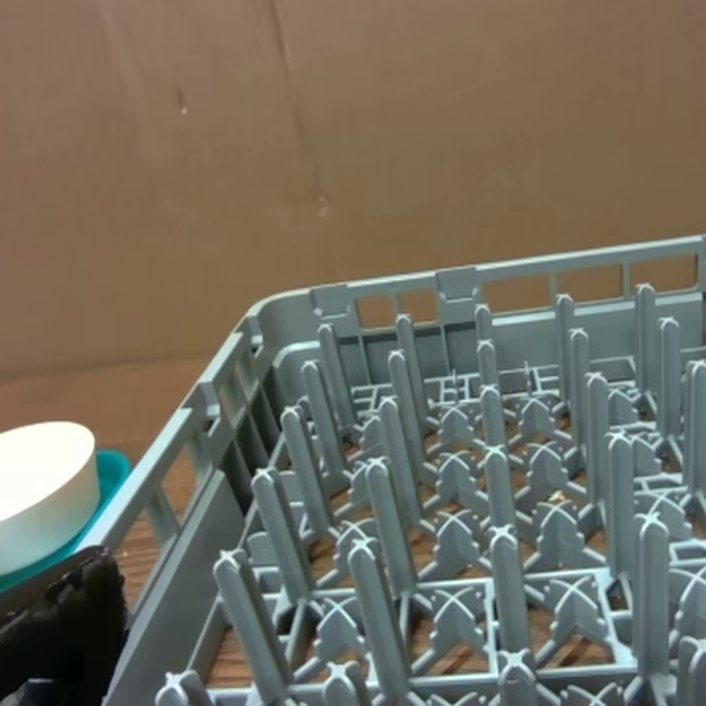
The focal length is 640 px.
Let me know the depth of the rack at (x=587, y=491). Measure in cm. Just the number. 35.2
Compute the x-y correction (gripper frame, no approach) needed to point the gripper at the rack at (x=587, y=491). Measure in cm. right 8.9, down 14.6
